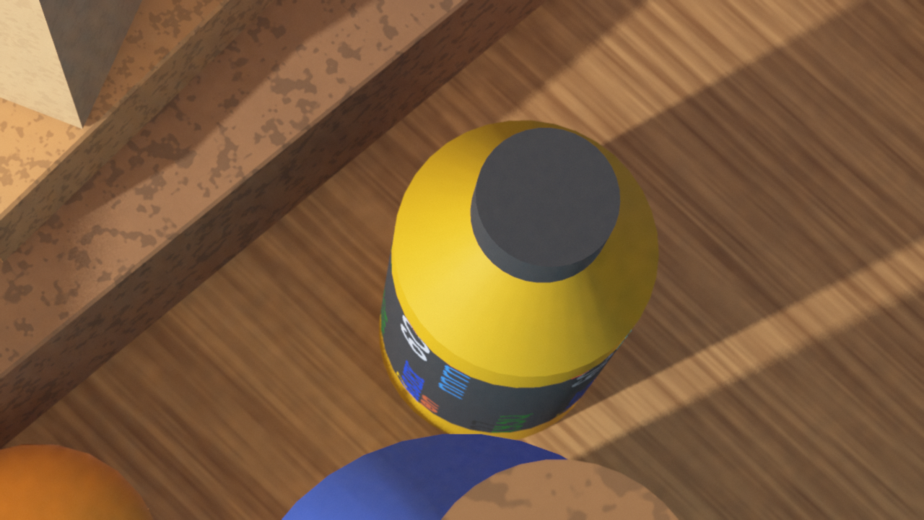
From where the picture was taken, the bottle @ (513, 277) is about 39.6 cm away.
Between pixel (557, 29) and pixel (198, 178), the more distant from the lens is pixel (557, 29).
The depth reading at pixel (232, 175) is 45.0 cm.
